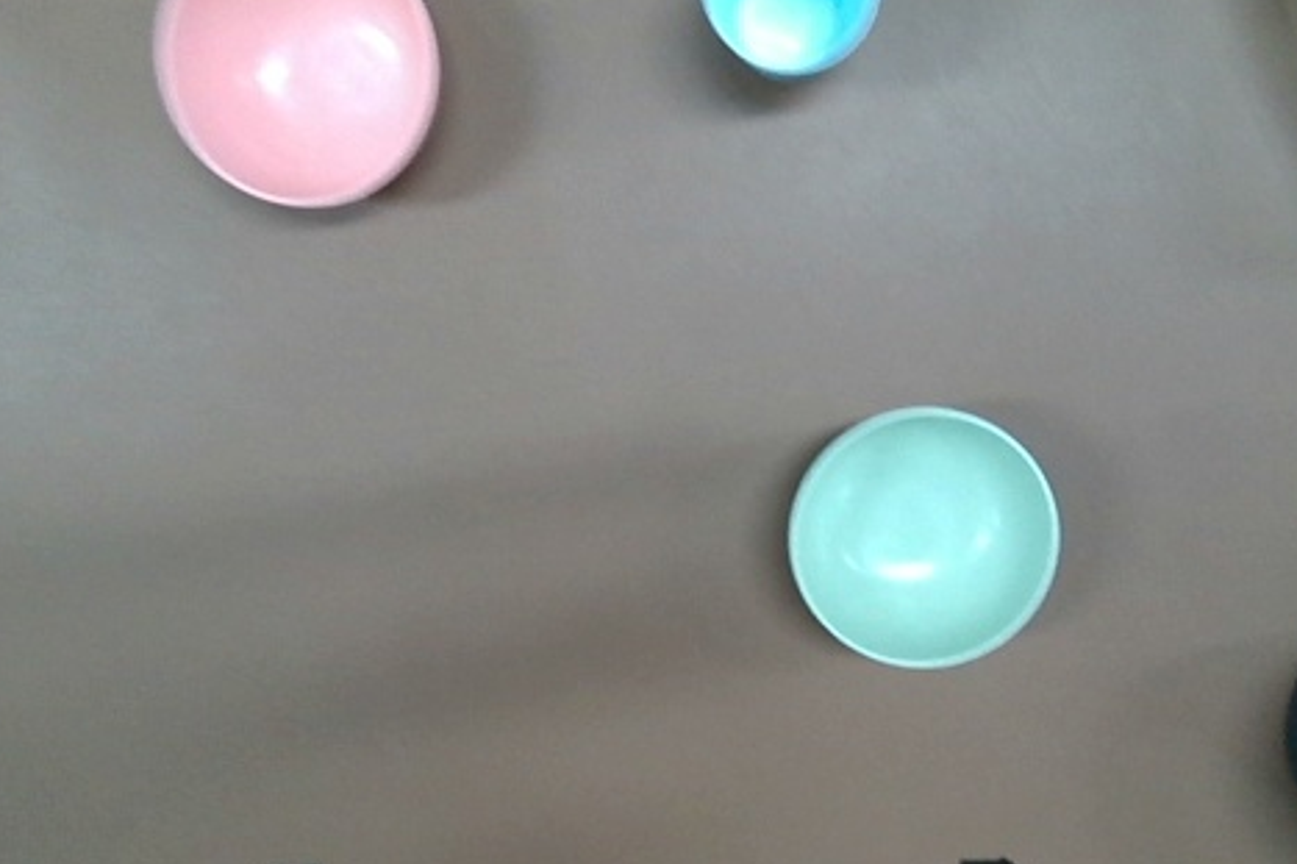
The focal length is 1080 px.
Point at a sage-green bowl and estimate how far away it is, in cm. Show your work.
Pixel: (926, 537)
Endpoints: (787, 537), (1059, 537)
Size in the image = 1059 - 787 = 272 px
True size ≈ 14.3 cm
Distance = focal length * true size / size in the image = 1080 * 14.3 / 272 = 56.8 cm
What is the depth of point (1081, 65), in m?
0.544
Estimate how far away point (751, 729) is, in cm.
62.3
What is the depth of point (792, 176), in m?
0.562
